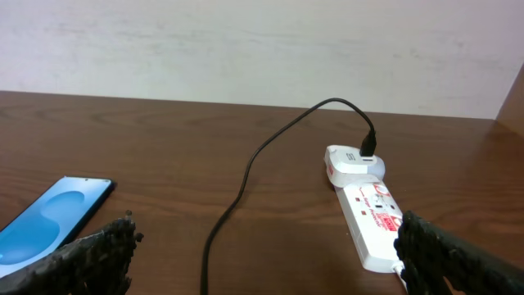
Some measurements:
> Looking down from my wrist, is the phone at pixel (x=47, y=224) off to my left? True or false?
True
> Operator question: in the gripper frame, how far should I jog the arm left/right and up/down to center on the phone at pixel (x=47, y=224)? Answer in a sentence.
Move 22.9cm left and 12.4cm down.
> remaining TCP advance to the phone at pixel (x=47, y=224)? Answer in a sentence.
The phone at pixel (x=47, y=224) is 15.0cm ahead.
